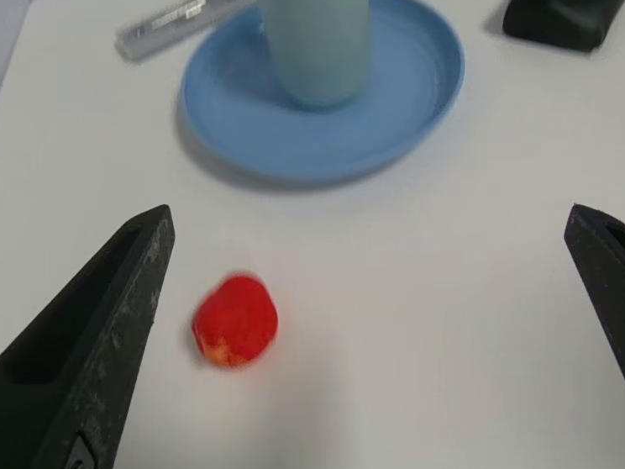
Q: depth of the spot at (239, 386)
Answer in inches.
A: 11.4 in
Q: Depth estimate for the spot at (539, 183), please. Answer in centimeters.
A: 33.1 cm
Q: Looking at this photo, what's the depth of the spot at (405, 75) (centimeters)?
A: 39.4 cm
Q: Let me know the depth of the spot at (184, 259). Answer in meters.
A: 0.340 m
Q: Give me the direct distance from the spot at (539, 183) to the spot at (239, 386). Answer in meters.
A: 0.216 m
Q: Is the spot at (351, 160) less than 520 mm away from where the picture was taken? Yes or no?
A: Yes
